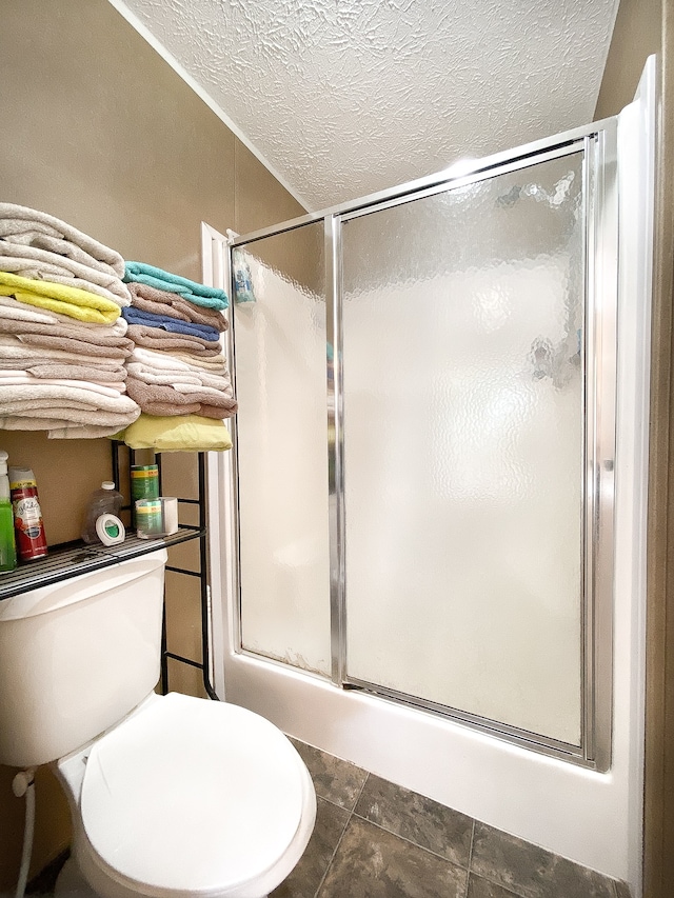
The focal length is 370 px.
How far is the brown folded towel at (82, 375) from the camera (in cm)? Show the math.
Opposite edges: (25, 370), (126, 377)
Physical span ≈ 20.3 cm
Span in the image = √((126 − 25)² + (377 − 370)²) = 101 px
Distance = focal length × physical span / span in the image = 370 × 20.3 / 101 = 74.4 cm
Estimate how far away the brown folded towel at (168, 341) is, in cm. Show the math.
Opposite edges: (126, 333), (221, 350)
Physical span ≈ 24.5 cm
Span in the image = √((221 − 126)² + (350 − 333)²) = 97 px
Distance = focal length × physical span / span in the image = 370 × 24.5 / 97 = 93.5 cm
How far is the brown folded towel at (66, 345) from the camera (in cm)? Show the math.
Opposite edges: (19, 341), (132, 347)
Physical span ≈ 22.5 cm
Span in the image = √((132 − 19)² + (347 − 341)²) = 113 px
Distance = focal length × physical span / span in the image = 370 × 22.5 / 113 = 73.7 cm
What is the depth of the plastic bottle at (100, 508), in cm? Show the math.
Opposite edges: (105, 481), (105, 545)
Physical span ≈ 17.0 cm
Span in the image = 545 − 481 = 64 px
Distance = focal length × physical span / span in the image = 370 × 17.0 / 64 = 98.3 cm
